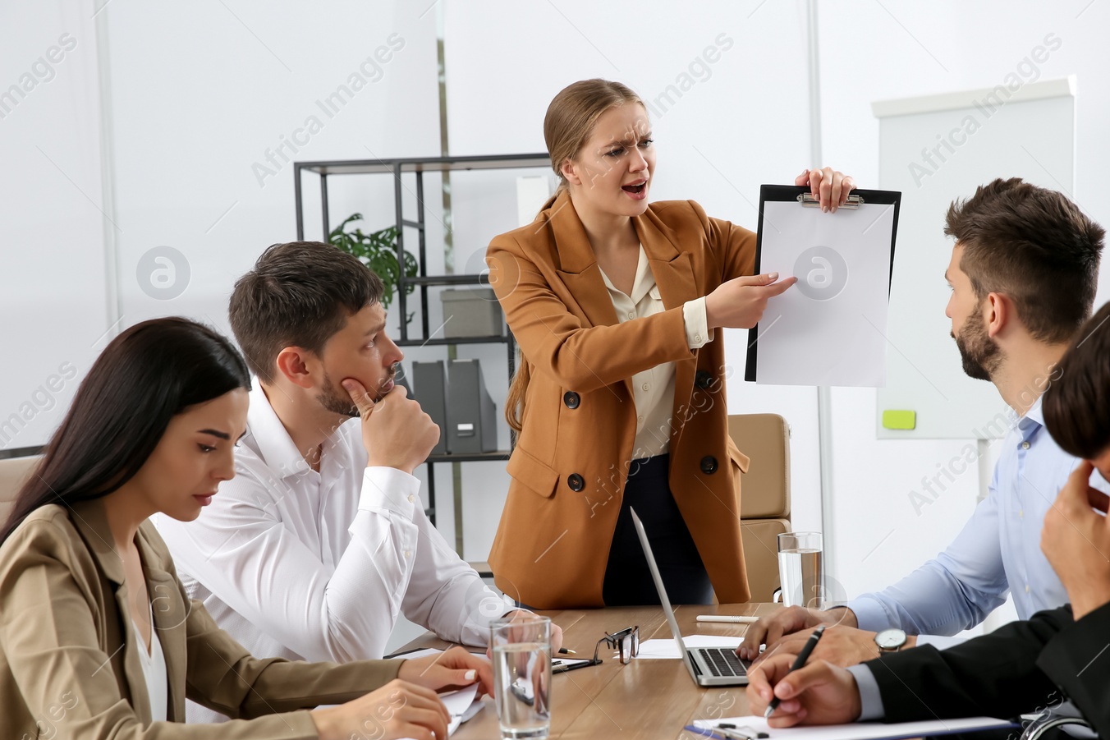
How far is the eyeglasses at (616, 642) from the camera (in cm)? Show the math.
Opposite edges: (595, 644), (638, 644)
Actual span across the view: about 6.1 cm
Apparent span = 638 - 595 = 43 px
Focal length: about 2720 px
Depth = focal length * actual span / apparent span = 2720 * 6.1 / 43 = 385.9 cm
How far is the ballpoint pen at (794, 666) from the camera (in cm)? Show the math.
Opposite edges: (821, 626), (766, 719)
Actual span across the view: about 14.3 cm
Apparent span = sqrt((821 - 766)^2 + (719 - 626)^2) = 108 px
Depth = focal length * actual span / apparent span = 2720 * 14.3 / 108 = 360.1 cm
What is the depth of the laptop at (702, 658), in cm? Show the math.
Opposite edges: (628, 507), (728, 686)
Actual span across the view: about 28.3 cm
Apparent span = sqrt((728 - 628)^2 + (686 - 507)^2) = 205 px
Depth = focal length * actual span / apparent span = 2720 * 28.3 / 205 = 375.5 cm
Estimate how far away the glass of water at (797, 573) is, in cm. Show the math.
Opposite edges: (799, 532), (801, 606)
Actual span across the view: about 10.9 cm
Apparent span = sqrt((801 - 799)^2 + (606 - 532)^2) = 74 px
Depth = focal length * actual span / apparent span = 2720 * 10.9 / 74 = 400.6 cm
